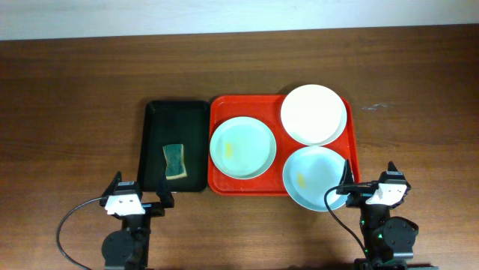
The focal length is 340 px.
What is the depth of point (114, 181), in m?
0.739
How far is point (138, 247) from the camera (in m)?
0.620
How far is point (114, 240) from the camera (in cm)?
59.8
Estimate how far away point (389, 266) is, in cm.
66.9
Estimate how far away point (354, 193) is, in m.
0.706
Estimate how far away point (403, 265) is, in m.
0.655
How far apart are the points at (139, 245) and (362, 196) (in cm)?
44.7
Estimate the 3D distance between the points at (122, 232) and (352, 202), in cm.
46.3
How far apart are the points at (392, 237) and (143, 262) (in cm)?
46.2
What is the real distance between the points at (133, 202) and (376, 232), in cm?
48.0
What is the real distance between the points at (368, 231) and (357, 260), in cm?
8.2
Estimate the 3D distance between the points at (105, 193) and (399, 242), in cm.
57.3
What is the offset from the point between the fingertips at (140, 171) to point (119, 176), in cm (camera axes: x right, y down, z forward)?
-4.7, 1.2, -0.1
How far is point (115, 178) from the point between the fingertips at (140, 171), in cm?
5.4
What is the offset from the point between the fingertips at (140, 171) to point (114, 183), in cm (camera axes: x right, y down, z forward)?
-4.8, 2.3, -3.0
